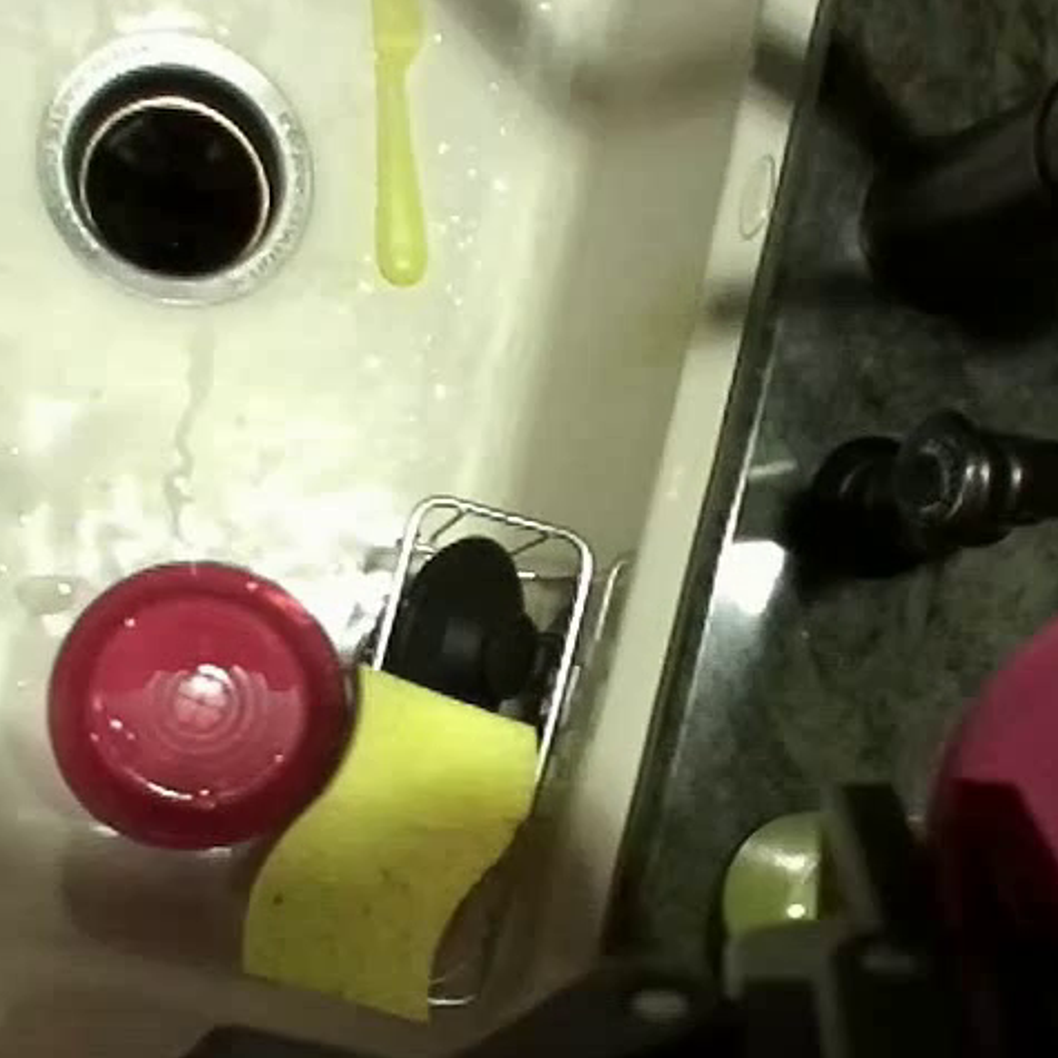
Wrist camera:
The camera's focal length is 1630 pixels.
Operator: Longest visible extent of the yellow sponge?
a: 17.2 centimetres b: 11.3 centimetres c: 26.3 centimetres d: 40.1 centimetres
Robot: b
Operator: How broad is the yellow sponge?
a: 12.2 centimetres b: 6.5 centimetres
Robot: b
Operator: Please report the distance between the lens and the yellow sponge.
a: 29.0 centimetres b: 58.0 centimetres c: 115.8 centimetres d: 231.2 centimetres
Robot: b
